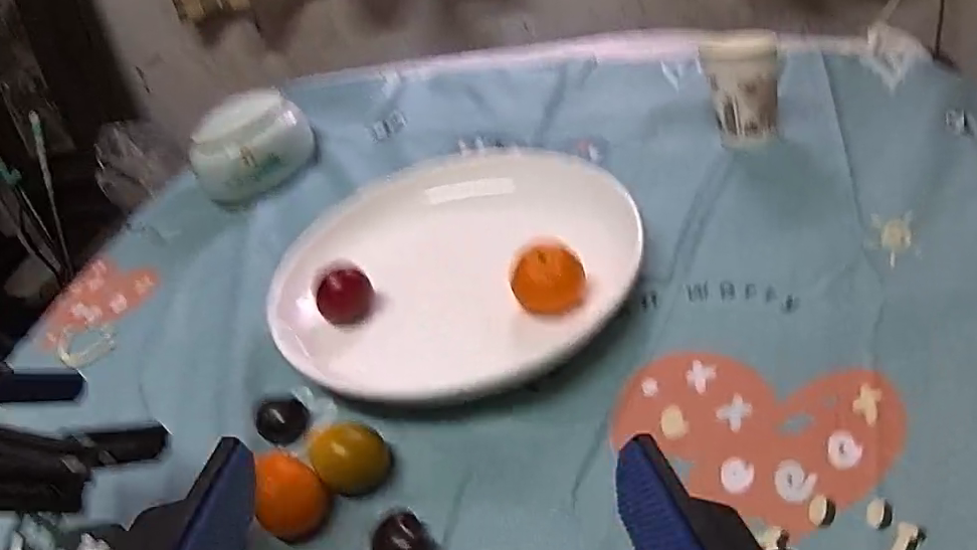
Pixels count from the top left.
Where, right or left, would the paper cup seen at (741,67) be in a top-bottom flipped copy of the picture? Right
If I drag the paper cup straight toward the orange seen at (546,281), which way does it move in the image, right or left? Left
